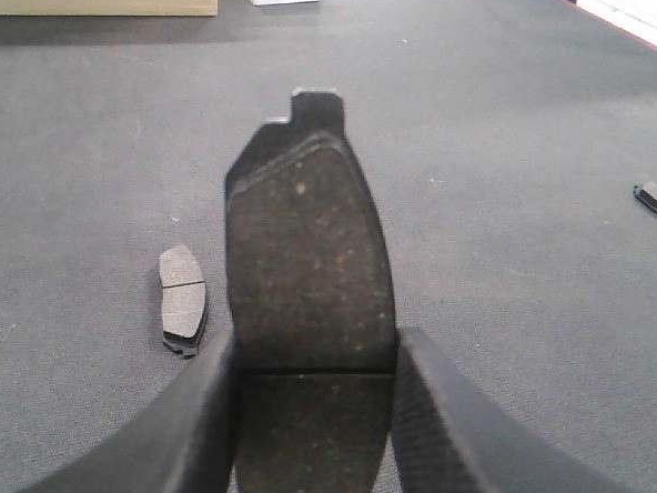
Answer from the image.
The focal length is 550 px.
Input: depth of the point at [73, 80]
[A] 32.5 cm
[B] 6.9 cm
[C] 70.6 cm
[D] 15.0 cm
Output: C
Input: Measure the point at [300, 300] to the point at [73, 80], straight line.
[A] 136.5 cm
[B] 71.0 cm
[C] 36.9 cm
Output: B
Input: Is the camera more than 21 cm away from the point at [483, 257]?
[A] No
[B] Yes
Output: B
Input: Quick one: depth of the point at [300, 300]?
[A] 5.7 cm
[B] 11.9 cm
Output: B
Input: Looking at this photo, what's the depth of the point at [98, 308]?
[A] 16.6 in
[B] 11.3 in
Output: A
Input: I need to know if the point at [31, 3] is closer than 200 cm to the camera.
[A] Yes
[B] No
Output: A
